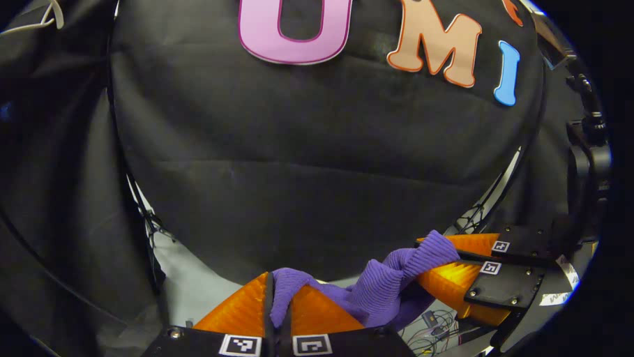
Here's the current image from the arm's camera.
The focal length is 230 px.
> How far off is the surface at (261, 106) from whoever took this picture? Roughly is fine.
roughly 47 cm
> Check whether the distance from the camera to the surface at (127, 300) exceeds 20 cm. Reply YES or NO.
YES
> Tell me if the surface at (321, 50) is farther away than the surface at (257, 340). Reply YES or NO.
YES
> Camera-to-surface at (121, 42) range? Roughly is fine.
roughly 30 cm
> I need the actual distance from the surface at (261, 106) to the surface at (121, 42), not the on-screen one. Roughly is fine.
roughly 47 cm
> Compute the norm of the vector from the surface at (193, 46) to the surface at (321, 50). Roughly is fine.
roughly 30 cm
